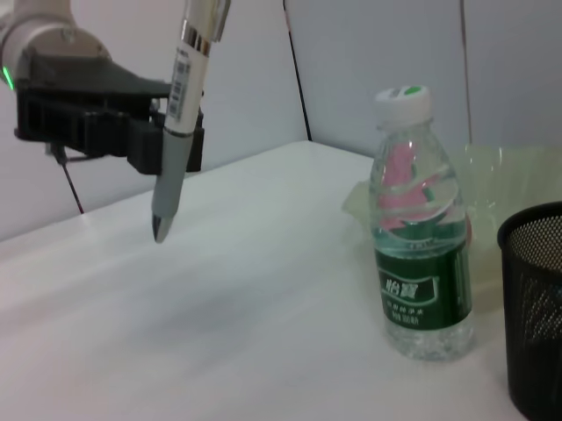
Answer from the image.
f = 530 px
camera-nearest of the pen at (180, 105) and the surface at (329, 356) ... The pen at (180, 105)
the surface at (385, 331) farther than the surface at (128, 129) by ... 8 cm
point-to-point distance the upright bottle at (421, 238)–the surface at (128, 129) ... 19 cm
